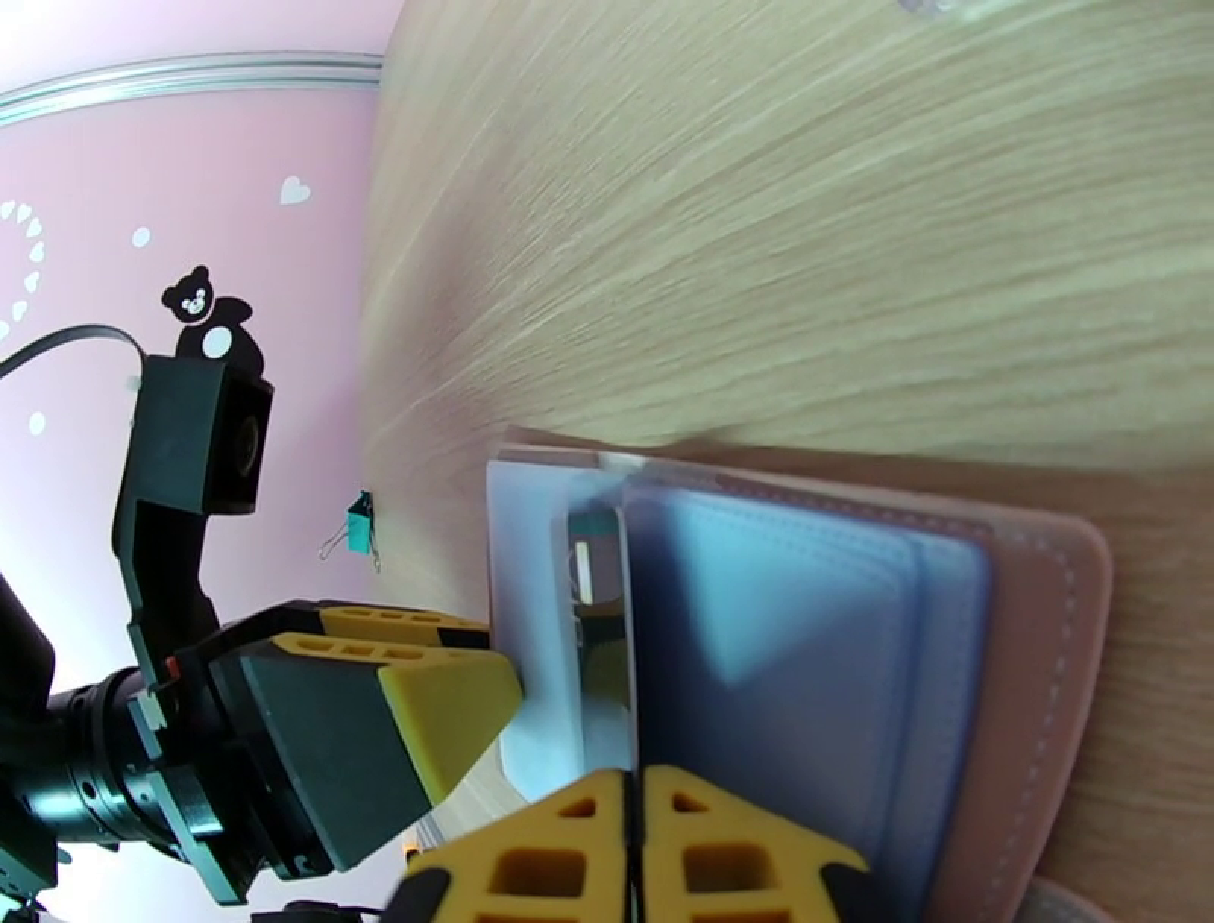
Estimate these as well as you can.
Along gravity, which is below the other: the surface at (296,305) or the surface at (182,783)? the surface at (296,305)
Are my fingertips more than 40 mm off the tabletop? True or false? false
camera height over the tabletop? 63 mm
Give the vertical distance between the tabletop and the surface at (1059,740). 0 mm
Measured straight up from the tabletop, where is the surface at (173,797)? 108 mm
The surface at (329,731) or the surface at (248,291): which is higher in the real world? the surface at (248,291)
